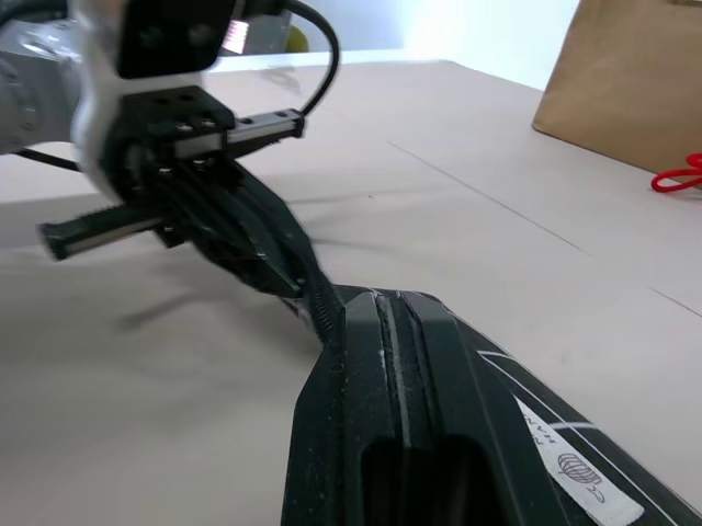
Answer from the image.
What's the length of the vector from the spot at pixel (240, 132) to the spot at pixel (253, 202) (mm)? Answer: I get 39 millimetres.
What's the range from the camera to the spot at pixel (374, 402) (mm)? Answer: Depth: 61 millimetres.
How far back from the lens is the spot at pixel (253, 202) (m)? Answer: The spot at pixel (253, 202) sits about 0.170 metres away.
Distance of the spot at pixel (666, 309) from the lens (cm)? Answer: 26.5 centimetres, roughly.
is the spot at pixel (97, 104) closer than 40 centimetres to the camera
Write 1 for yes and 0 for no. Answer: 1
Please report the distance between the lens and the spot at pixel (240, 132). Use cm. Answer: It's 18.8 centimetres away.
